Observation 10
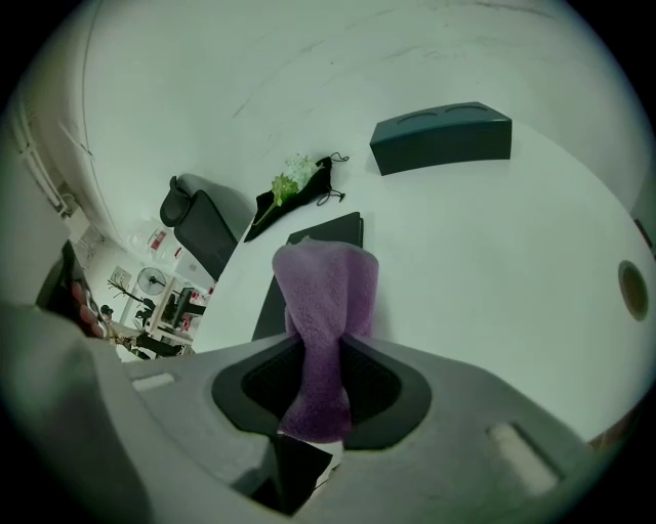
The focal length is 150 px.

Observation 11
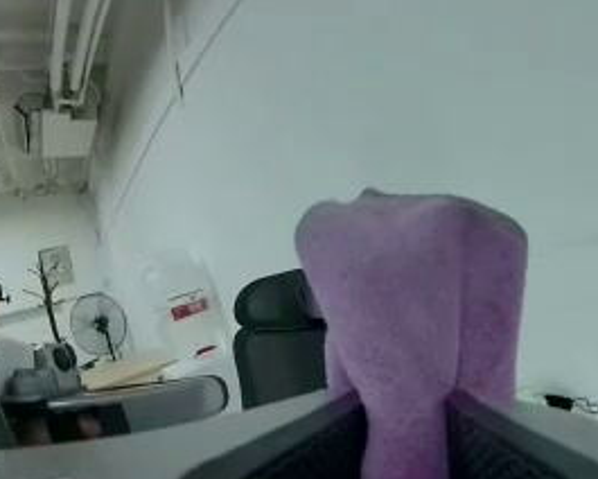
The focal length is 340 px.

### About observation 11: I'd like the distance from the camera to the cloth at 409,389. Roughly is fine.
Roughly 4 inches.

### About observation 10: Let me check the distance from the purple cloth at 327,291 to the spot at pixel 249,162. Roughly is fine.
approx 24 inches

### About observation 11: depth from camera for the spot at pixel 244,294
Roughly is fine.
48 inches, roughly.

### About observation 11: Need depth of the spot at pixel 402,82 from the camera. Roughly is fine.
Looks like 27 inches.

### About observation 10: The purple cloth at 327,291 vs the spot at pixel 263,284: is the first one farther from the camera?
no

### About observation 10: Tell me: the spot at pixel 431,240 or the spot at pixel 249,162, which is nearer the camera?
The spot at pixel 431,240 is closer.

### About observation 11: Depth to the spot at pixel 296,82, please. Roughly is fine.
Maybe 39 inches.

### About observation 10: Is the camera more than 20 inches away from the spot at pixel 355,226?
no

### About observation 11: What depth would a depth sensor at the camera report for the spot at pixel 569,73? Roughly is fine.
I'd estimate 16 inches.

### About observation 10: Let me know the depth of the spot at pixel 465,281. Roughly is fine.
Depth: 4 inches.

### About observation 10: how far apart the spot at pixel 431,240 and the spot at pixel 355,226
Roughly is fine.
4 inches or so.

